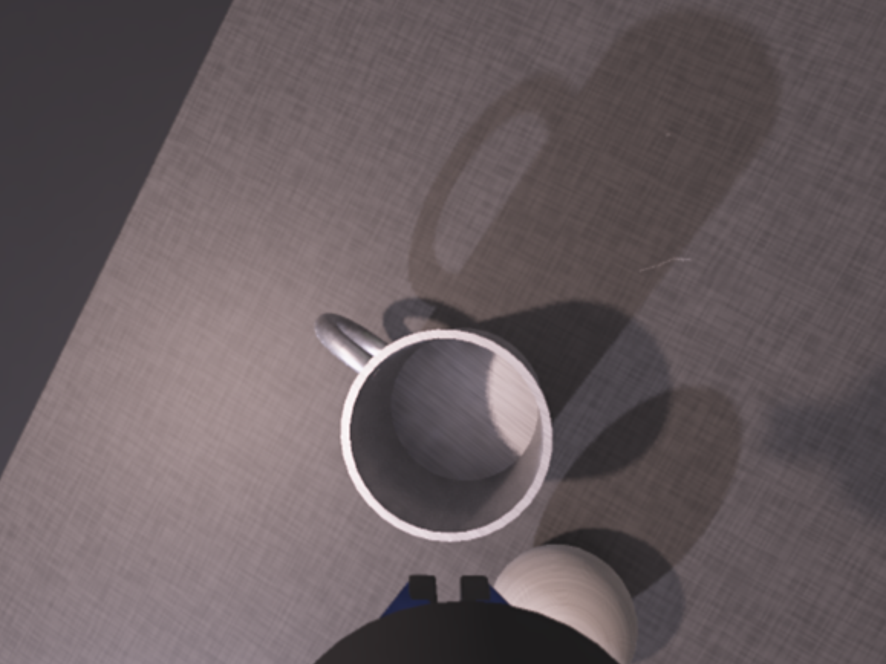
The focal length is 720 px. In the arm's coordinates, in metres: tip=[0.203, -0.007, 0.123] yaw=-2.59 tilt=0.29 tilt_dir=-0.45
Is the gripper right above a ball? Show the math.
Ball: pixel (574, 595)
Going straight down, the gripper lands at: (487, 444)
Error right in the image ≈ 0.039 m
Error up in the image ≈ -0.055 m
Image right, in the arm's axes = (cos(yaw), sin(yaw)) = (cos(-2.59), sin(-2.59)) = (-0.852, -0.524)
Image up, in the arm's axes = (-sin(yaw), cos(yaw)) = (0.524, -0.852)
Move = error right × image right + error up × image up = 0.039 × (-0.852, -0.524) + (-0.055) × (0.524, -0.852) = (-0.062, 0.026) m
Goal = tip + move = (0.203, -0.007) + (-0.062, 0.026) = (0.141, 0.019) m
Distance to move = √((-0.062)² + 0.026²) = 0.067 m
Lined up (within 0.02 m)? 0.067 ≥ 0.02, so no
